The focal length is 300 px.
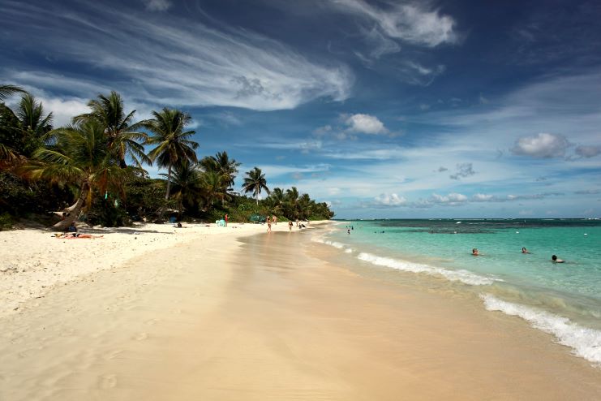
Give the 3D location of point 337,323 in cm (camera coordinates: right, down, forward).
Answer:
(67, 221, 547)

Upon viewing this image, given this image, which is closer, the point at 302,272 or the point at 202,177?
the point at 302,272

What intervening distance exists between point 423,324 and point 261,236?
25.4m

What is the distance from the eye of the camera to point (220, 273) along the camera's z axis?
374 inches

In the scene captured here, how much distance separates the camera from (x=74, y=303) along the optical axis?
5.38 m

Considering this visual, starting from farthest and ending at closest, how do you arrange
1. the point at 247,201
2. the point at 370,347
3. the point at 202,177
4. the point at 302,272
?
the point at 247,201 > the point at 202,177 > the point at 302,272 > the point at 370,347

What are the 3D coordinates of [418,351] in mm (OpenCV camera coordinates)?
(1693, 2177, 4375)

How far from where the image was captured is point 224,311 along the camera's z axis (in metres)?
5.74

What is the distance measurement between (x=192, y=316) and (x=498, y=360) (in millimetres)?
4707

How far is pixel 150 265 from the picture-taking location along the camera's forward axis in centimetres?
943

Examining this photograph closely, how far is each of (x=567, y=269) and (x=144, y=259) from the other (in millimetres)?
16620

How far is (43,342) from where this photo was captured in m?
3.79

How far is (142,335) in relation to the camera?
4.25m

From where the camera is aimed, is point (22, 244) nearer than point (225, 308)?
No

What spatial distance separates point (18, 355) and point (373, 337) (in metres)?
4.61

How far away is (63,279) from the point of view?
276 inches

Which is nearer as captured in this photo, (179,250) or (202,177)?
(179,250)

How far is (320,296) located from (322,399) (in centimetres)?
436

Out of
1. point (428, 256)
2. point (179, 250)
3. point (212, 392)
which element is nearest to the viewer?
point (212, 392)

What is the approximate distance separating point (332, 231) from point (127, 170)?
3284 centimetres

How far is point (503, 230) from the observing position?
179ft

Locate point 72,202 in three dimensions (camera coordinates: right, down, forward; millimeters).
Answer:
(-16778, 149, 22375)

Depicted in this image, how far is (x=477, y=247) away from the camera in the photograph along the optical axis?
896 inches
